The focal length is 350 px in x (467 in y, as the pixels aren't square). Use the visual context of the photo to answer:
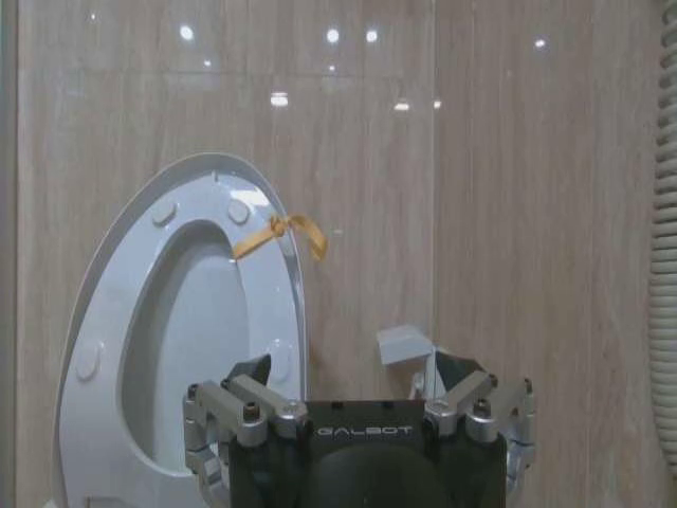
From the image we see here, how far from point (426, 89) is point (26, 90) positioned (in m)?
1.020

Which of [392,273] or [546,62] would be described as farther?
[392,273]

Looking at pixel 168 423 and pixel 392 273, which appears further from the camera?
pixel 392 273

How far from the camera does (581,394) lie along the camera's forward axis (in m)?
0.341

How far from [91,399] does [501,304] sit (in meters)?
0.630

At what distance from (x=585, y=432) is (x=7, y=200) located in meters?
1.207

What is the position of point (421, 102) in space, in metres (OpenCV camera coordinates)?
(0.203, -0.296, 0.868)

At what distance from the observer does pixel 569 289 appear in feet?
1.194

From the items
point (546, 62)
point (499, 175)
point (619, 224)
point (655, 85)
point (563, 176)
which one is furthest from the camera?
point (499, 175)

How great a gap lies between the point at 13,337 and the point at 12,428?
0.169 metres

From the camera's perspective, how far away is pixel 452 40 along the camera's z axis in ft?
2.437

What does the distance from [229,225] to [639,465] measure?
556 mm

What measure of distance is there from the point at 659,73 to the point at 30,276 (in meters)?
1.211

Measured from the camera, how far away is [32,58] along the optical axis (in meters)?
0.874

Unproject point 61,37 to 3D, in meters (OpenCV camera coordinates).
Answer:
(-0.716, -0.422, 0.874)

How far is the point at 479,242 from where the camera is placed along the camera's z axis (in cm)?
59.2

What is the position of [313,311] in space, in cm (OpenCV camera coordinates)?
(-6.9, 10.1, 86.6)

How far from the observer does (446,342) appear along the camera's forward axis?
75.1 cm

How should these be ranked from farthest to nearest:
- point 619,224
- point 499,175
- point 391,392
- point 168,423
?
point 391,392, point 168,423, point 499,175, point 619,224

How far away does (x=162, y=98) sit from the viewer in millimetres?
866

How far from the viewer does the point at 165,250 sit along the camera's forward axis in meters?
0.579

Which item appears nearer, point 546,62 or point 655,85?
point 655,85

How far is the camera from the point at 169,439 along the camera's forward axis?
0.571 metres
